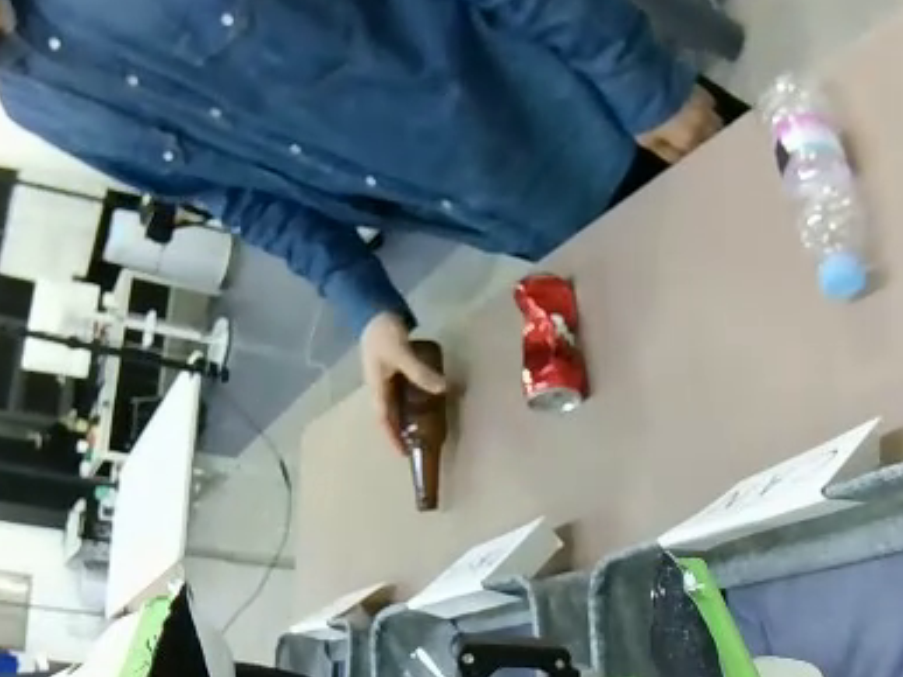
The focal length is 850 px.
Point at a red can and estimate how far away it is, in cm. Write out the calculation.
Location: (542, 295)
Opposite edges: (544, 273), (558, 412)
Span in pixels = √((558 − 544)² + (412 − 273)²) = 140 px
Physical span ≈ 13.3 cm
Distance from the camera = focal length × physical span / span in pixels = 850 × 13.3 / 140 = 80.8 cm
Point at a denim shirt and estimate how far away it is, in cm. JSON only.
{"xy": [288, 26], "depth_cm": 66.9}
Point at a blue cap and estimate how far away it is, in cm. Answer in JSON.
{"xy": [843, 271], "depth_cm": 49.3}
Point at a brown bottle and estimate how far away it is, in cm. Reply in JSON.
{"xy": [418, 407], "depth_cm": 91.8}
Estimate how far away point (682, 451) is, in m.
0.632
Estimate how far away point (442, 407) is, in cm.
93.5
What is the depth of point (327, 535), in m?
1.226
